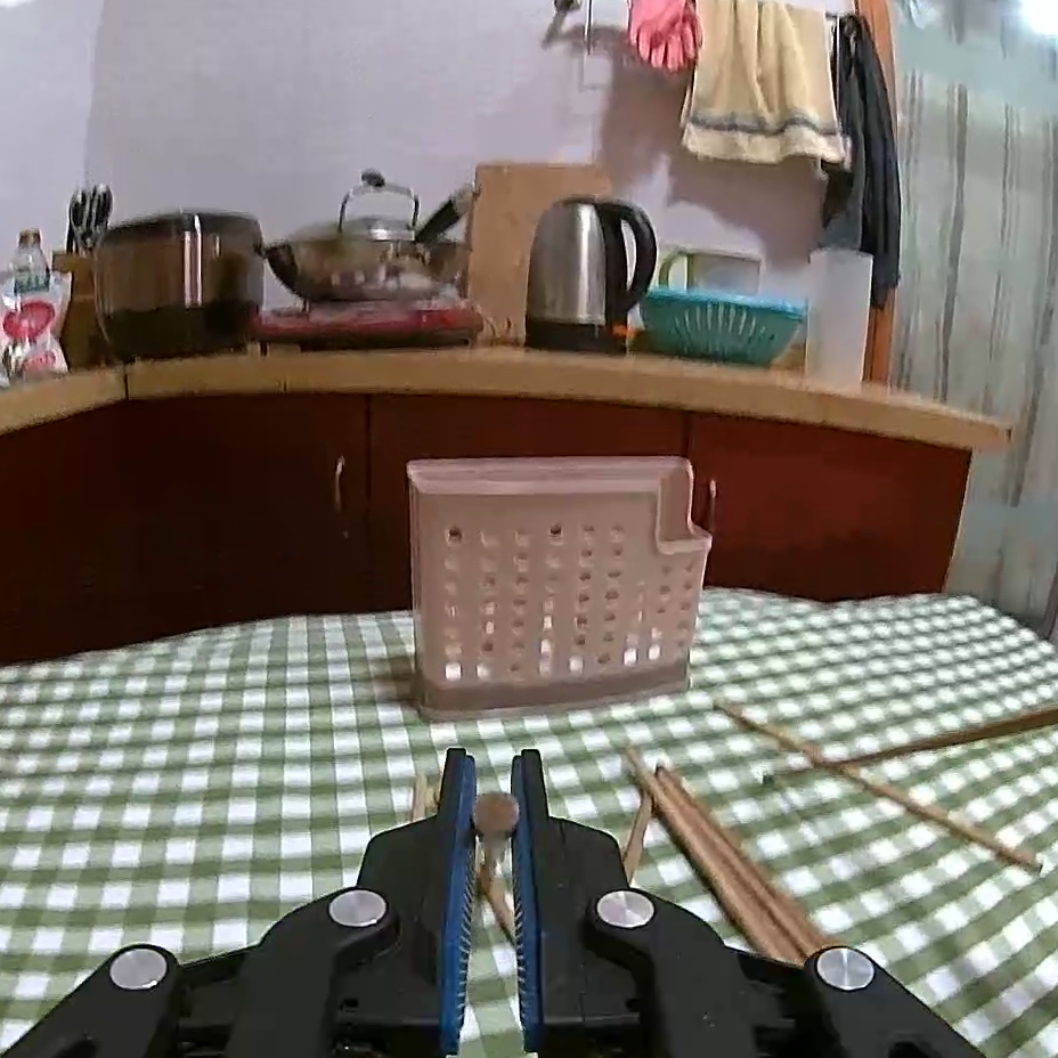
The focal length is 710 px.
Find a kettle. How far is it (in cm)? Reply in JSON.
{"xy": [579, 287], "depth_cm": 89.4}
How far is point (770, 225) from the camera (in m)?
1.111
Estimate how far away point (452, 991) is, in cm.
7.0
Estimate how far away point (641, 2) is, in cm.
88.7
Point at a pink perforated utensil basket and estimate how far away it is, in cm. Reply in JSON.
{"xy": [553, 576], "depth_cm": 40.1}
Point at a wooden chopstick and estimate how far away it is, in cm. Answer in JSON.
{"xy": [952, 822], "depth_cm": 32.4}
